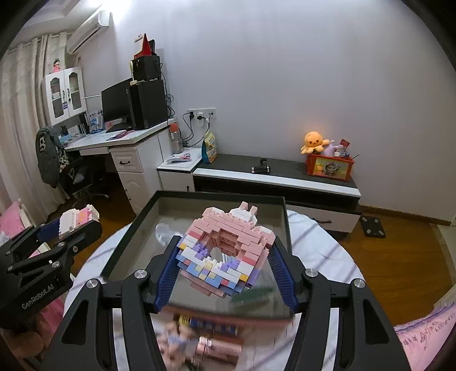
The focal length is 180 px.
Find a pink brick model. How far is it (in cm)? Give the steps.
Pixel: (231, 231)
Edges: (189, 227), (261, 268)
Span in the image = √((261 - 189)² + (268 - 227)²) = 83 px
Physical span ≈ 4.8 cm
Distance = focal length × physical span / span in the image = 180 × 4.8 / 83 = 10.4 cm
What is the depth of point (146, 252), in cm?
30.3
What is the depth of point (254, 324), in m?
0.175
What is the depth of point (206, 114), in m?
1.304
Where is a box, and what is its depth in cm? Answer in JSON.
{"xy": [335, 168], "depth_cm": 102.4}
